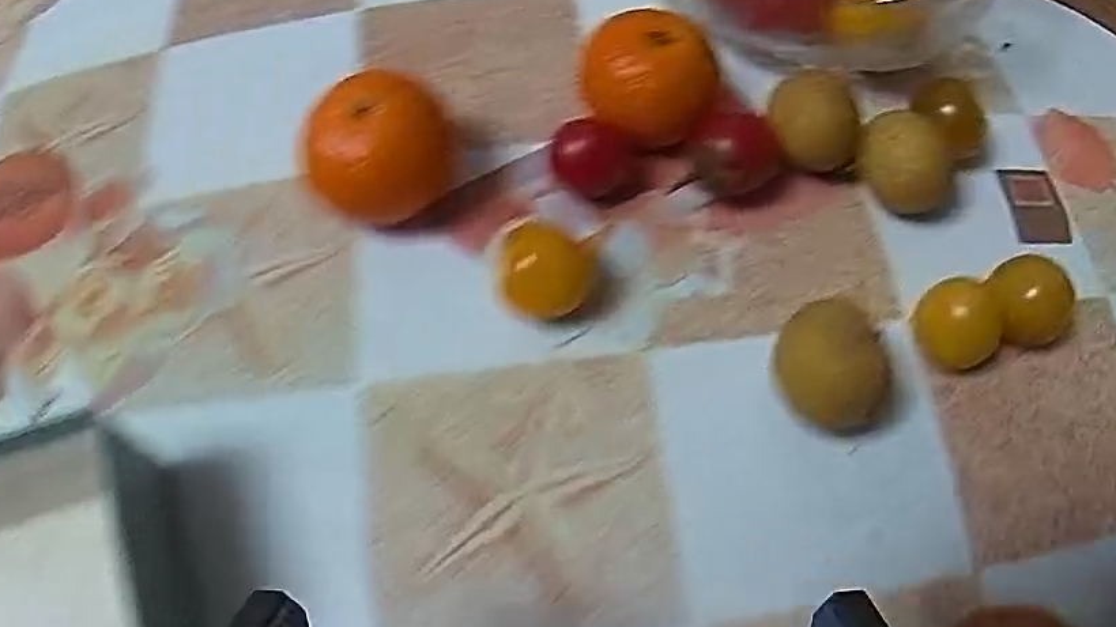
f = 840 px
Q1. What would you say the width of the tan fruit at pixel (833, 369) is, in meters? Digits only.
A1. 0.024

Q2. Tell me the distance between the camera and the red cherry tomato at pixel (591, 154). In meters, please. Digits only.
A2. 0.198

